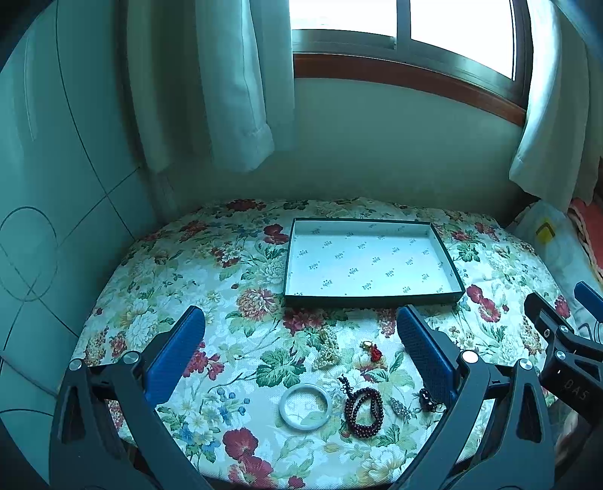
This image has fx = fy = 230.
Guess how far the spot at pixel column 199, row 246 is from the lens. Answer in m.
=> 0.50m
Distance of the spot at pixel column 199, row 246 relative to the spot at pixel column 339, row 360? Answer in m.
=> 0.39m
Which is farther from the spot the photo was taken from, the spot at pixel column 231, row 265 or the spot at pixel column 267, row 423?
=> the spot at pixel column 231, row 265
